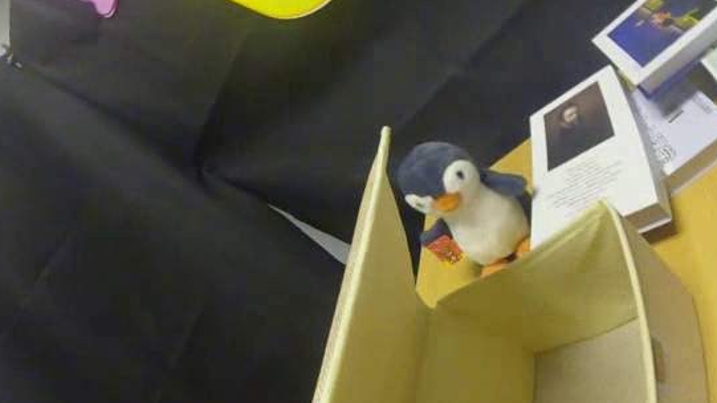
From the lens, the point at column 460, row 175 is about 51cm away.
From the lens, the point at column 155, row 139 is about 108cm away.
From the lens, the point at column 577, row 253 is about 29cm away.
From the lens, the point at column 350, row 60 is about 83cm away.
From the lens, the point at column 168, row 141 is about 109cm away.
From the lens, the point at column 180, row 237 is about 99cm away.
